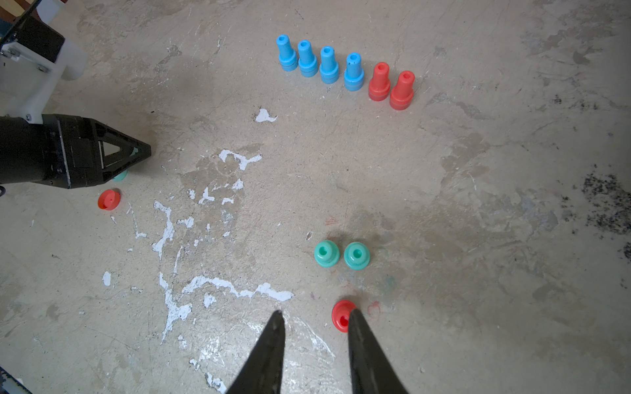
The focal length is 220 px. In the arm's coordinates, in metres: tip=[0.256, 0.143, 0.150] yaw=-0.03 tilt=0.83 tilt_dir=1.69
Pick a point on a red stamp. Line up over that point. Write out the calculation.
Red stamp: pixel (339, 314)
Going straight down, the gripper lands at: (335, 302)
Offset right in the picture ≈ 0.004 m
Offset up in the picture ≈ -0.007 m
Picture right, in the arm's axes = (cos(yaw), sin(yaw)) = (cos(-0.03), sin(-0.03)) = (1.000, -0.030)
Picture up, in the arm's axes = (-sin(yaw), cos(yaw)) = (0.030, 1.000)
Move = offset right × picture right + offset up × picture up = 0.004 × (1.000, -0.030) + (-0.007) × (0.030, 1.000) = (0.004, -0.007) m
New position = tip + move = (0.256, 0.143) + (0.004, -0.007) = (0.260, 0.136) m
Length of the move = √(0.004² + (-0.007)²) = 0.008 m
Lined up before the move (within 0.02 m)? 0.008 < 0.02, so yes
